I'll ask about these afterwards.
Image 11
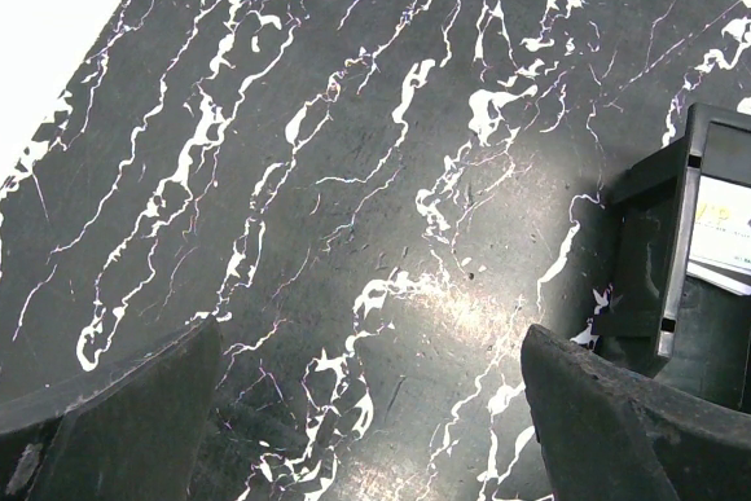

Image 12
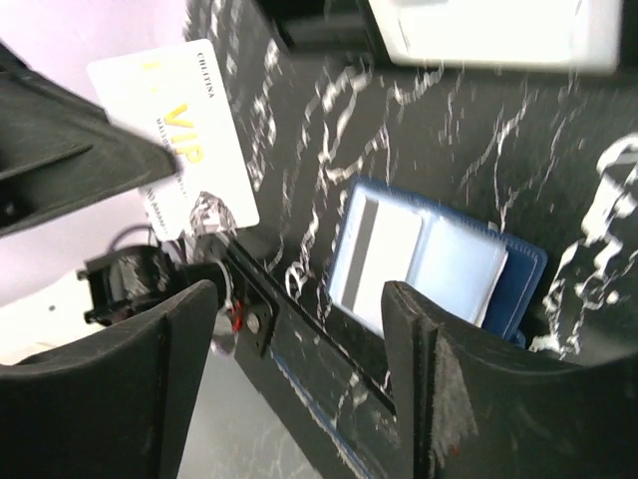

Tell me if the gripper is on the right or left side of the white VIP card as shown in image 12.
right
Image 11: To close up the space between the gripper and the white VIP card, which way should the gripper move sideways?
right
